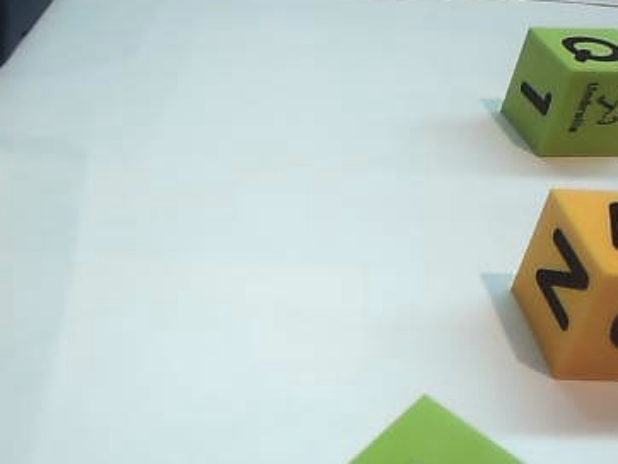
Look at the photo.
> Tell me the distance from the viewpoint to the point at 600,215. Measure in mm. Just the number.
287
> Is it the case that the point at 210,302 lies farther from the camera than the point at 246,173? Yes or no?
no
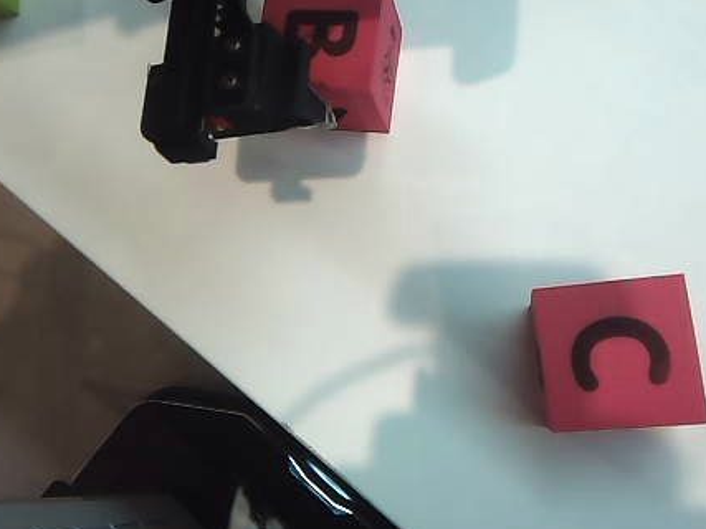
> Tell me the distance from the viewpoint to the point at 698,66. Measure in mm. Just the number.
324
> Is it the case that the point at 510,324 lies farther from the camera than the point at 83,455? Yes or no?
no
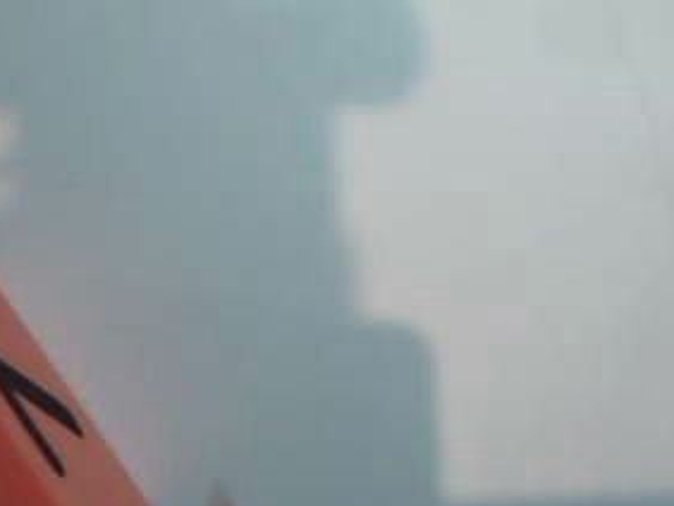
> Tell me the distance from the viewpoint to the point at 663,457. Measure in mm. Just the number.
202
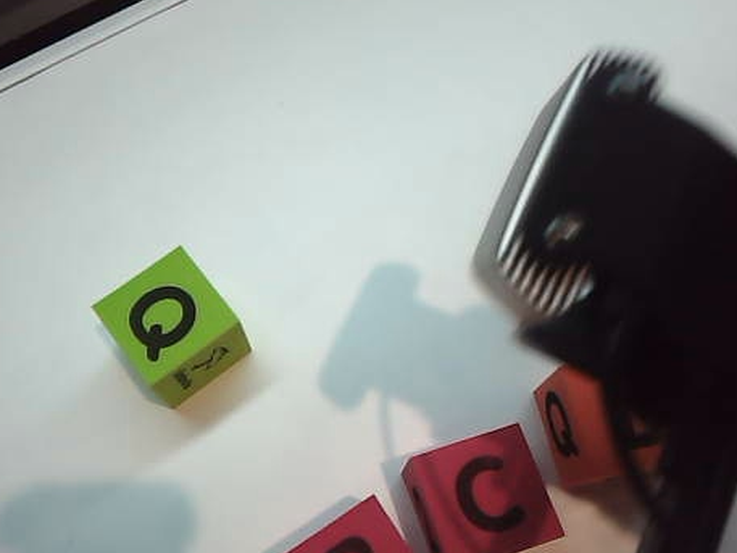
> Tell me the distance from the viewpoint to the point at 186,405. Measure in mm. Just the number.
373
